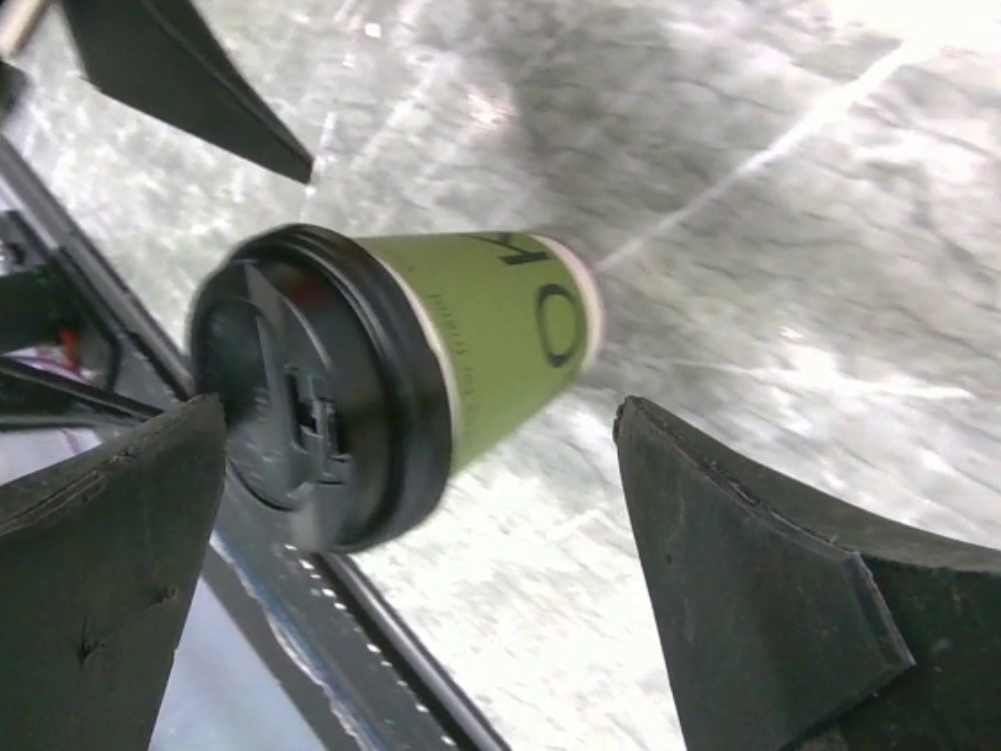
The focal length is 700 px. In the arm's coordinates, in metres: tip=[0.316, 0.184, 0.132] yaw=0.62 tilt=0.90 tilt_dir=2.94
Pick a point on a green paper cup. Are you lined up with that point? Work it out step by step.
Green paper cup: pixel (371, 363)
Going straight down, the gripper lands at: (664, 309)
Error right in the image: about -0.016 m
Error up in the image: about 0.007 m (as if seen from straight overhead; perspective puts the point's pixel below the landing spot)
Image right, in the arm's axes = (cos(yaw), sin(yaw)) = (cos(0.62), sin(0.62)) = (0.814, 0.581)
Image up, in the arm's axes = (-sin(yaw), cos(yaw)) = (-0.581, 0.814)
Move = error right * image right + error up * image up = -0.016 * (0.814, 0.581) + 0.007 * (-0.581, 0.814) = (-0.017, -0.004) m
Goal = tip + move = (0.316, 0.184) + (-0.017, -0.004) = (0.299, 0.180) m
Length of the move = sqrt((-0.017)^2 + (-0.004)^2) = 0.017 m
Lined up (within 0.02 m)? 0.017 < 0.02, so yes
